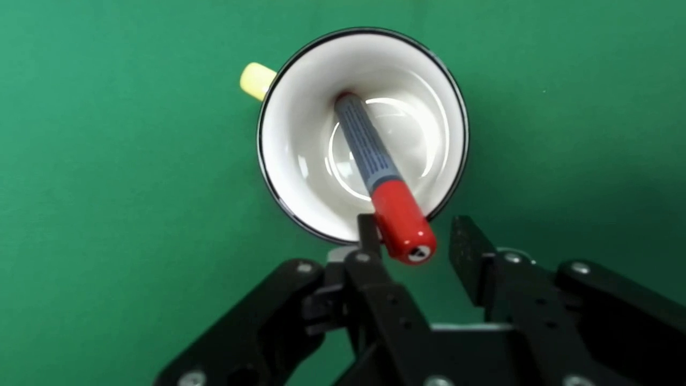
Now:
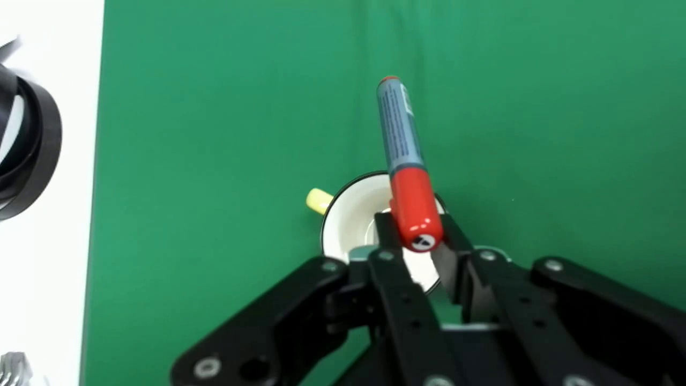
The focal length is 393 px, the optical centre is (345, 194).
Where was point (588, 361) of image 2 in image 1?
on the gripper
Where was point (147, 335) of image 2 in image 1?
[48, 266]
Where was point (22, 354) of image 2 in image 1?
out of view
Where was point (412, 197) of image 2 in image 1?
moved
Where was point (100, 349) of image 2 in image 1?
out of view
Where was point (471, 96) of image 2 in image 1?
out of view
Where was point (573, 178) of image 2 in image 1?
[632, 65]
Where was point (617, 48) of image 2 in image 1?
out of view
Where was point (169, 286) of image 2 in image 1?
[70, 204]
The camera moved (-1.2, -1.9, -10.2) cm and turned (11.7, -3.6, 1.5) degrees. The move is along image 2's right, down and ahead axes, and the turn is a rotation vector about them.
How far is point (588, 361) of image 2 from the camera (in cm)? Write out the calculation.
Match in image 1: it moves with the camera, so can't triangulate
Depth by eye ≈ 7.5 cm
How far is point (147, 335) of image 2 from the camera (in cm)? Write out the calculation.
Match in image 1: (48, 266)
Lens distortion: small
Corrected for the turn = (48, 266) rotated by (-11.7, 3.6, -1.5) degrees = (72, 356)
Shift in x = 72 − 147 = -75 px
Pixels from centre = 72 − 345 = -273 px
Depth = (focal length × move right − pixels from centre × move ahead) / shift = (393 × (-1.2) − (-273) × (-10.2)) / (-75) = (-471.6 − 2784.6) / (-75) = -3256.2 / (-75) = 43.4 cm
